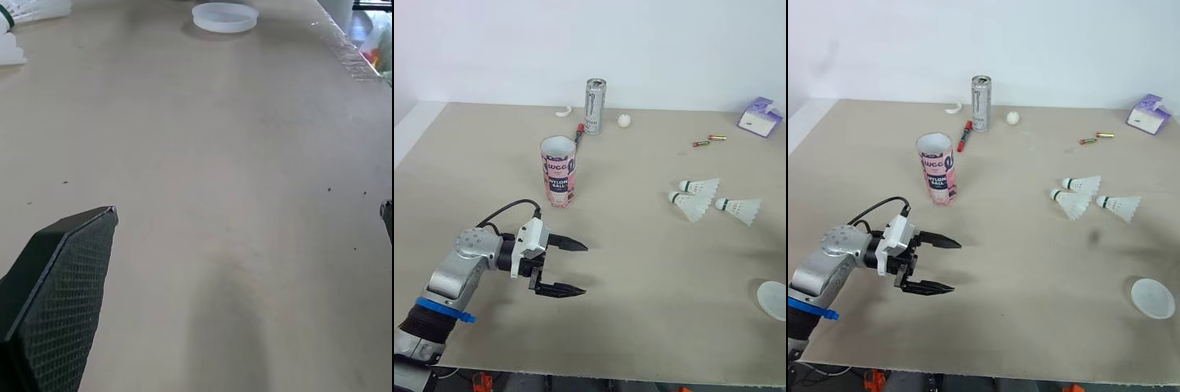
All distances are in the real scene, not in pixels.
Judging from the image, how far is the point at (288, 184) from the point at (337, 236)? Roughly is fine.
My estimate is 0.04 meters.

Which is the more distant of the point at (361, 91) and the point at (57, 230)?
the point at (361, 91)

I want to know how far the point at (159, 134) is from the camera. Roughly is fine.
The depth is 0.23 meters.

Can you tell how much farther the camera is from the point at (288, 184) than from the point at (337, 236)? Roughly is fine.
I'd say 0.03 meters.

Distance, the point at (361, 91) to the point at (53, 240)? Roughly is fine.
0.27 meters

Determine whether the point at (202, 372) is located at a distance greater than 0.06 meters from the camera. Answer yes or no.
Yes

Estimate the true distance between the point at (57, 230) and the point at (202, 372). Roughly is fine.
I get 0.07 meters.

